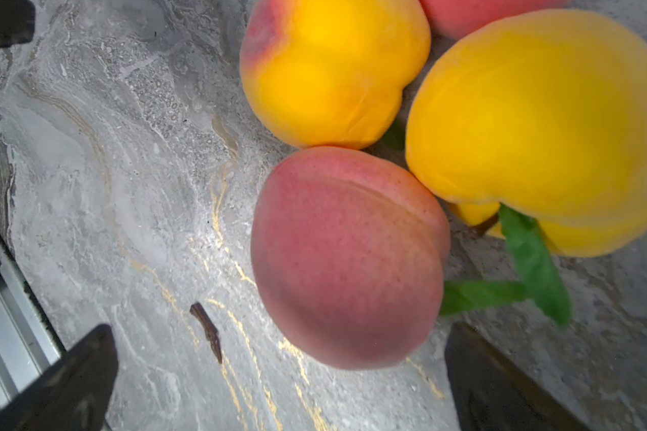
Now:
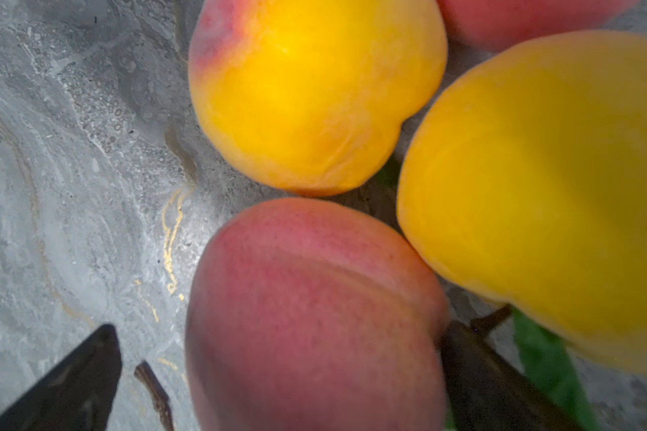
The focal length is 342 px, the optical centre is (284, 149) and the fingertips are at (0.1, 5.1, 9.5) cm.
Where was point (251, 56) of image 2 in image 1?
[290, 47]
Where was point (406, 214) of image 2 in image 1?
[412, 149]
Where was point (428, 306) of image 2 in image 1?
[429, 218]
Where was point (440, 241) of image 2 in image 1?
[440, 156]
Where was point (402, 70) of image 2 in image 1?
[396, 46]
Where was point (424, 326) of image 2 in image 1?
[426, 230]
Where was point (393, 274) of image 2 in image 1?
[400, 192]
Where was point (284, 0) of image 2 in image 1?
[309, 7]
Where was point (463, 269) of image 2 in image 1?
[459, 173]
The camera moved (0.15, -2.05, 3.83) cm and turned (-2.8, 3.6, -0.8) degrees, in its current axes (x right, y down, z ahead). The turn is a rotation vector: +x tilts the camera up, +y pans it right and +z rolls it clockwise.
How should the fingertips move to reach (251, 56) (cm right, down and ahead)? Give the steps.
Same point in image 1: (290, 47)
Lens distortion: small, but non-square pixels can throw off triangulation
Depth ≈ 8.8 cm
Right of the camera ≈ -0.8 cm
Down from the camera ≈ -2.2 cm
From the fingertips = (right, down, depth) − fingertips = (-0.8, -2.2, 8.8) − (0.1, 5.1, 9.5) = (-0.9, -7.3, -0.7) cm
If I closed now, would that point be between the fingertips? no
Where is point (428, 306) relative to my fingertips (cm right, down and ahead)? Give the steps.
Same point in image 1: (429, 218)
Lens distortion: small
With the camera's turn undone = (429, 218) rotated by (2.8, -3.6, 0.8) degrees = (402, 201)
Shift in y = 201 − 306 = -105 px
Pixels from centre = 201 − 149 = 52 px
Depth = (focal length × move down − pixels from centre × move ahead) / shift = (342 × (-2.05) − 52 × 3.83) / (-105) = (-701.1 − 199.16) / (-105) = -900.26 / (-105) = 8.6 cm
Right of the camera ≈ 3.6 cm
Down from the camera ≈ 3.7 cm
From the fingertips = (right, down, depth) − fingertips = (3.6, 3.7, 8.6) − (0.1, 5.1, 9.5) = (3.5, -1.4, -0.9) cm
If I closed now, would that point be between the fingertips? maybe
